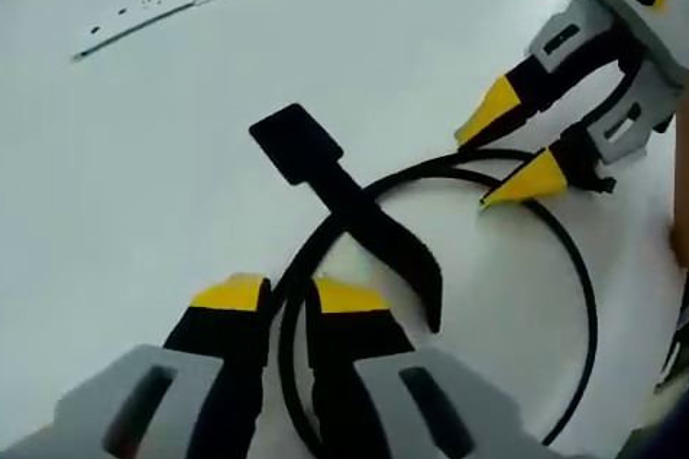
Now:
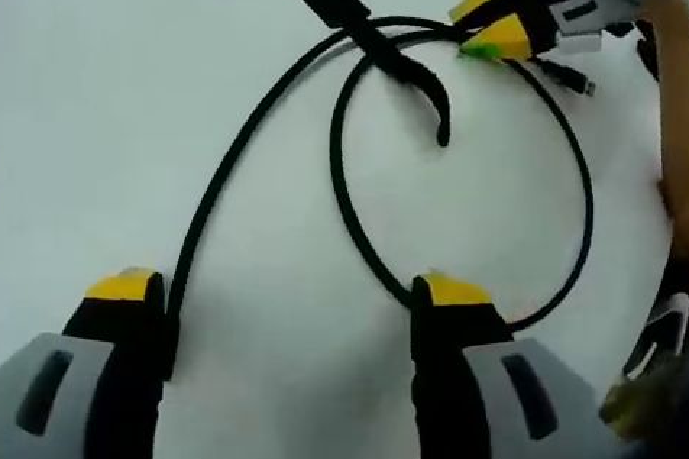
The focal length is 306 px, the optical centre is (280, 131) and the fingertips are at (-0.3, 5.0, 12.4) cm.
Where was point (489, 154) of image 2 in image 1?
[488, 318]
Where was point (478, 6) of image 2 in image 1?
[490, 123]
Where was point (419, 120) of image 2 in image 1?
[403, 302]
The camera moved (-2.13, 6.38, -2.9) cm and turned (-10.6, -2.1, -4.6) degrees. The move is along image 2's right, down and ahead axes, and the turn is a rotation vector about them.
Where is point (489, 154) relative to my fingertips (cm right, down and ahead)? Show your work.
Same point in image 1: (488, 318)
Lens distortion: too large to triangulate
Depth ≈ 14.3 cm
Right of the camera ≈ 11.8 cm
Down from the camera ≈ 1.3 cm
Offset = (right, down, depth) - fingertips = (11.8, 1.3, 14.3) - (-0.3, 5.0, 12.4) = (12.1, -3.7, 1.9) cm
Between the fingers? no
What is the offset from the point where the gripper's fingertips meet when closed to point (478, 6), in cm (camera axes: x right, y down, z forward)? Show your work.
Same point in image 1: (490, 123)
Lens distortion: too large to triangulate
Depth ≈ 15.7 cm
Right of the camera ≈ 12.9 cm
Down from the camera ≈ -8.2 cm
Offset = (right, down, depth) - fingertips = (12.9, -8.2, 15.7) - (-0.3, 5.0, 12.4) = (13.2, -13.2, 3.3) cm
Between the fingers? no
